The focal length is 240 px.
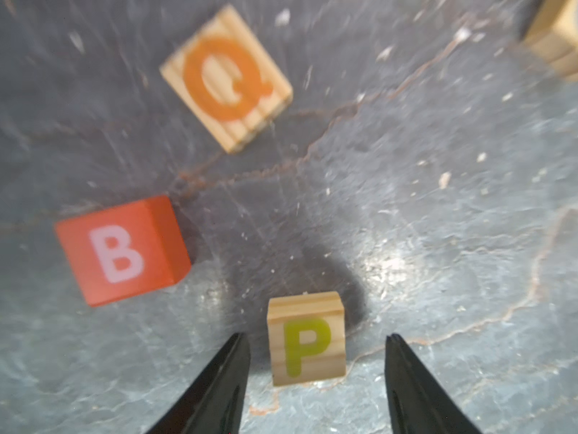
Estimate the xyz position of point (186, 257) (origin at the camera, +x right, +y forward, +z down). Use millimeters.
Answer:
(-39, 100, 15)

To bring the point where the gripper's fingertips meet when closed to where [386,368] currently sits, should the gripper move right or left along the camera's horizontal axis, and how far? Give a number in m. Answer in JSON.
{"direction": "right", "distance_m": 0.027}

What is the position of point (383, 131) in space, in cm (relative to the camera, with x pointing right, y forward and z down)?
(3.9, 9.5, -3.3)

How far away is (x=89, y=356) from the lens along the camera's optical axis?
0.11m

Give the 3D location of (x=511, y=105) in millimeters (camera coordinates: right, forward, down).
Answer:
(96, 93, -45)

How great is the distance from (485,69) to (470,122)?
20mm

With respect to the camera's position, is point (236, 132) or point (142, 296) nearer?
point (236, 132)

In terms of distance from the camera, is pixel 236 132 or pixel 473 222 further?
pixel 473 222

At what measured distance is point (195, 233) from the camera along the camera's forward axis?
0.10 m

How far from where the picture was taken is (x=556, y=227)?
0.339 ft

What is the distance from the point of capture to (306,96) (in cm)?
9.2

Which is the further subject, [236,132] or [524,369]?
[524,369]

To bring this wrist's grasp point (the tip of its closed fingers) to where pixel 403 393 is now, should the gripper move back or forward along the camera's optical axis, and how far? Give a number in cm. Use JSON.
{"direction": "back", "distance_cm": 2.2}

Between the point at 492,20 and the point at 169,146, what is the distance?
0.445 feet

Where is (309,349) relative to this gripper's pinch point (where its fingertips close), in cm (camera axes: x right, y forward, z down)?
(-0.2, 0.0, 0.1)

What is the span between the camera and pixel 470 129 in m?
0.10

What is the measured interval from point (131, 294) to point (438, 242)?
0.12 m

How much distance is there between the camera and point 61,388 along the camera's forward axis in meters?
0.11

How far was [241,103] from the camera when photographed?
7.9 centimetres

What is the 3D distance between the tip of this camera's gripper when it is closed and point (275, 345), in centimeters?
1.5

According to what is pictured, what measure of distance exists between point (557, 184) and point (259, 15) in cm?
14.7

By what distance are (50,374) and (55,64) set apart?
11.2 cm

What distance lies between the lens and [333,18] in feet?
0.29

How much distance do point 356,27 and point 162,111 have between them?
7.8cm

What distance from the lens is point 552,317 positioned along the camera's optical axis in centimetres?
11.2
